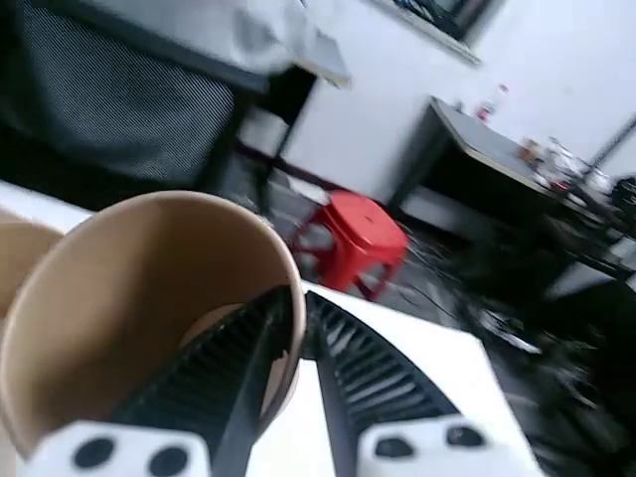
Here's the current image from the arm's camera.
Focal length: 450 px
Between the red stool at <348, 239> and the point at <169, 187>, the one closer to the camera is the point at <169, 187>.
As the crow flies, the point at <564, 126> to the red stool at <348, 239> is 1.5 m.
From the lens, the point at <584, 220> is about 1.8 m away.
The straight-line distance between the point at <525, 121> and the point at <584, 220> is 0.6 m.
